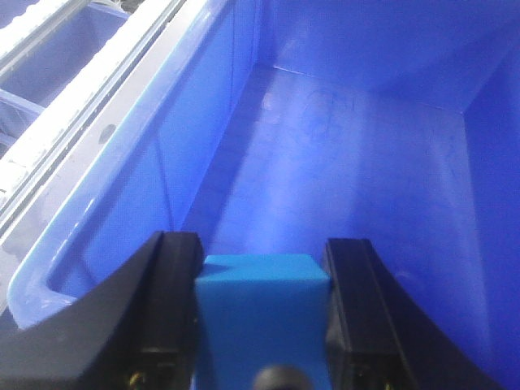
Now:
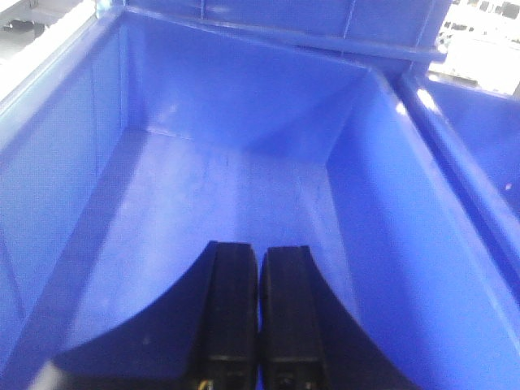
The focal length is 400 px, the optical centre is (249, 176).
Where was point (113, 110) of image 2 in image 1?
[246, 49]
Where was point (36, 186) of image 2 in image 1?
[188, 128]
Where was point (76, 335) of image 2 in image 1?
hidden
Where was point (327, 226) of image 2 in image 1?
[458, 182]
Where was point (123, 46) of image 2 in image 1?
out of view
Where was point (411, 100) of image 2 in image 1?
out of view
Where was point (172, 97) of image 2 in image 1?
[304, 33]
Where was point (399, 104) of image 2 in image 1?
out of view
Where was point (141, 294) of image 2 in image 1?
[268, 230]
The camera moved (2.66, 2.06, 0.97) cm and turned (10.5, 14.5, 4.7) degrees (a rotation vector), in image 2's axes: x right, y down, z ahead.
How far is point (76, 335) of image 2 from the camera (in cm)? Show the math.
Match in image 1: hidden, so can't triangulate
Estimated depth ≈ 34.0 cm
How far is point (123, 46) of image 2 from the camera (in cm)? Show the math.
Match in image 1: out of view, so can't triangulate
Estimated depth ≈ 50.1 cm
